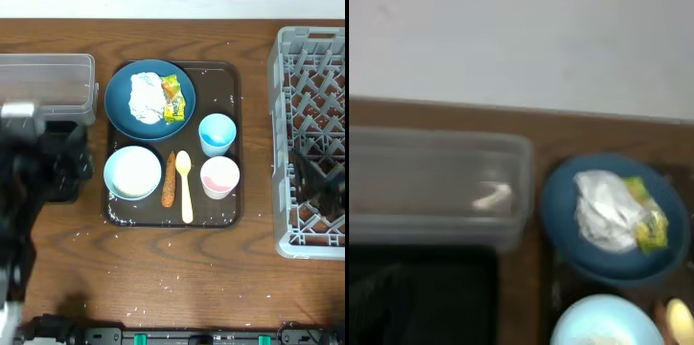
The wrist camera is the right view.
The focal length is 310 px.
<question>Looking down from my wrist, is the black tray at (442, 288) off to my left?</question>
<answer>yes</answer>
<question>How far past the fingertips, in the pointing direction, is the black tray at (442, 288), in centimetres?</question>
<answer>Roughly 20 centimetres.</answer>
